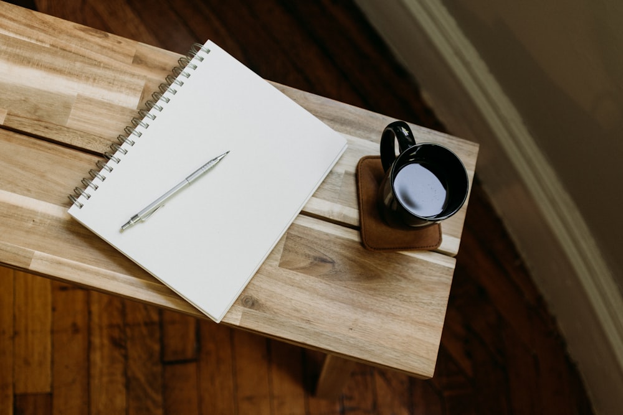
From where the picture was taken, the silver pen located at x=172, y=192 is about 83.2 cm away.
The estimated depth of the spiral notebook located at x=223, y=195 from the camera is 84.7 cm.
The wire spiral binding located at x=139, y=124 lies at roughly 85.4 cm from the camera.
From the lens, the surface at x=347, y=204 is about 88.3 cm away.
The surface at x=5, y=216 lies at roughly 83.8 cm from the camera.
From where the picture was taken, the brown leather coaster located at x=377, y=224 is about 87.0 cm away.
